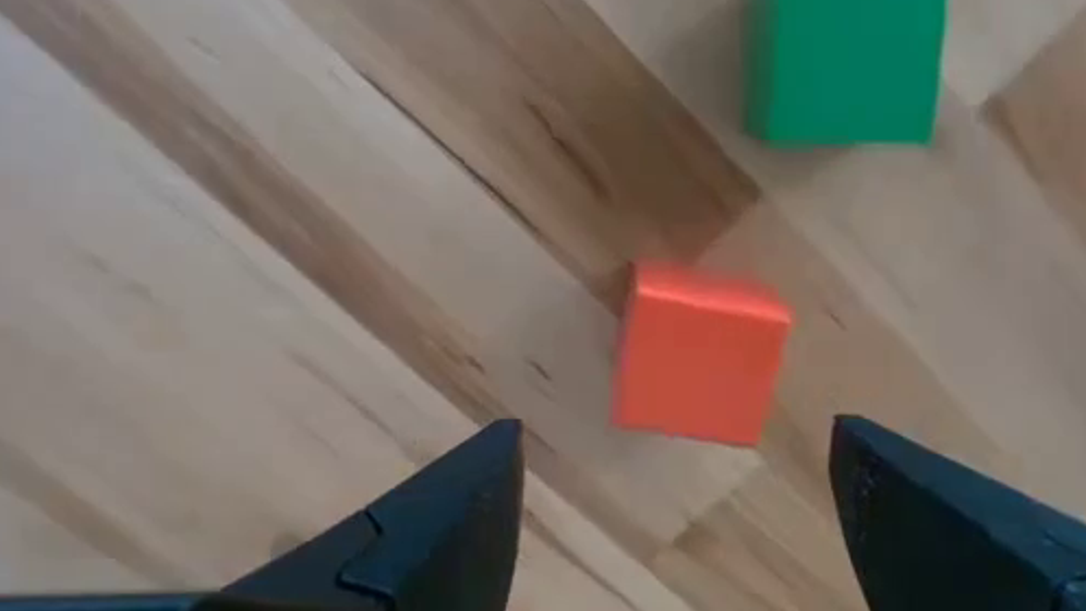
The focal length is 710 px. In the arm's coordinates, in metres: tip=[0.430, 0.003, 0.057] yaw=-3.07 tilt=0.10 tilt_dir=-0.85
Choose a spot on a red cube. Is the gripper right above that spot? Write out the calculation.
Red cube: pixel (701, 356)
Spot straight below the gripper: (679, 374)
Error right in the picture ~ 0.003 m
Error up in the picture ~ 0.004 m
Picture right, in the arm's axes = (cos(yaw), sin(yaw)) = (cos(-3.07), sin(-3.07)) = (-0.997, -0.072)
Picture up, in the arm's axes = (-sin(yaw), cos(yaw)) = (0.072, -0.997)
Move = error right * picture right + error up * picture up = 0.003 * (-0.997, -0.072) + 0.004 * (0.072, -0.997) = (-0.003, -0.004) m
Goal = tip + move = (0.430, 0.003) + (-0.003, -0.004) = (0.427, -0.001) m
Length of the move = sqrt((-0.003)**2 + (-0.004)**2) = 0.005 m
Lined up (within 0.02 m)? 0.005 < 0.02, so yes
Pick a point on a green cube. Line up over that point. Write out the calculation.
Green cube: pixel (847, 55)
Spot straight below the gripper: (679, 374)
Error right in the picture ~ 0.027 m
Error up in the picture ~ 0.059 m
Picture right, in the arm's axes = (cos(yaw), sin(yaw)) = (cos(-3.07), sin(-3.07)) = (-0.997, -0.072)
Picture up, in the arm's axes = (-sin(yaw), cos(yaw)) = (0.072, -0.997)
Move = error right * picture right + error up * picture up = 0.027 * (-0.997, -0.072) + 0.059 * (0.072, -0.997) = (-0.023, -0.061) m
Goal = tip + move = (0.430, 0.003) + (-0.023, -0.061) = (0.407, -0.058) m
Length of the move = sqrt((-0.023)**2 + (-0.061)**2) = 0.065 m
Lined up already (within 0.02 m)? 0.065 >= 0.02, so no
